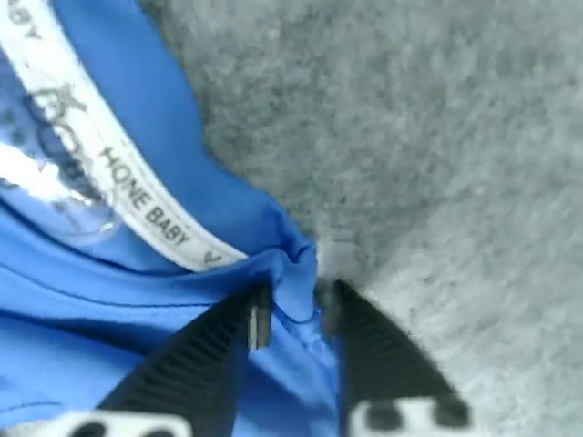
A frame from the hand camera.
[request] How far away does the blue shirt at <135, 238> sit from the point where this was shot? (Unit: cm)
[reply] 10.1
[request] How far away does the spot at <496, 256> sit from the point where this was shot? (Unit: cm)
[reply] 12.2
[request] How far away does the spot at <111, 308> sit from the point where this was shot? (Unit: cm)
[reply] 11.2
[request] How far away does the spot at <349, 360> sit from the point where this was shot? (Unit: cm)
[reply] 9.3
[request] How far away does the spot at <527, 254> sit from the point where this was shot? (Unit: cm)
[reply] 12.2
